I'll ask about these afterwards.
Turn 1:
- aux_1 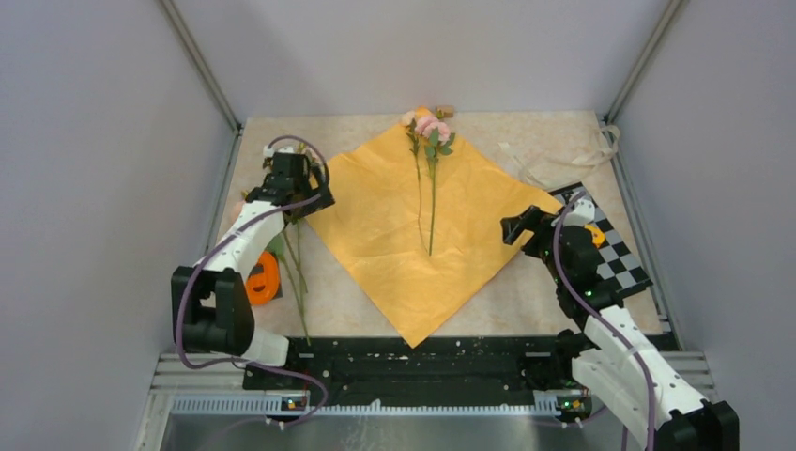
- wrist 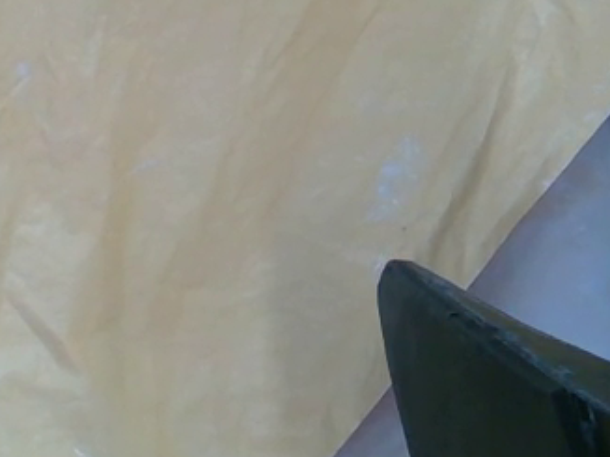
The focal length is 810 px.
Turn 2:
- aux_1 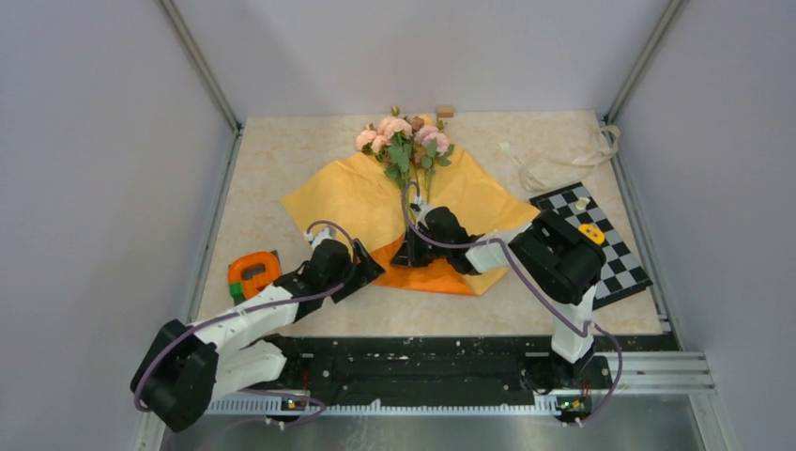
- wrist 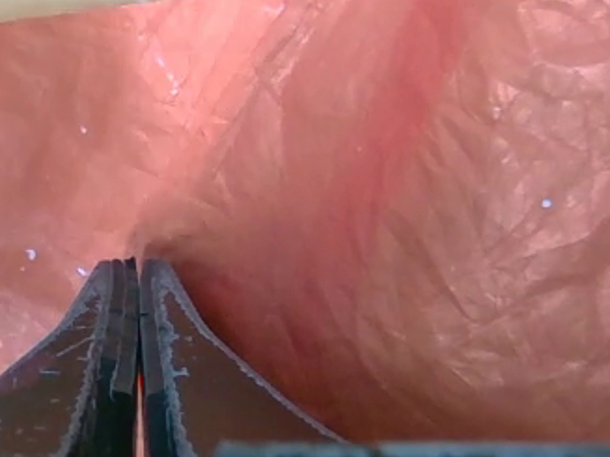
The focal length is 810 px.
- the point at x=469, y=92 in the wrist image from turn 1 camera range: 25 centimeters
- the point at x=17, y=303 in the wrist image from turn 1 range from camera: 33 centimeters
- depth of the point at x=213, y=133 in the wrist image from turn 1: 30 centimeters
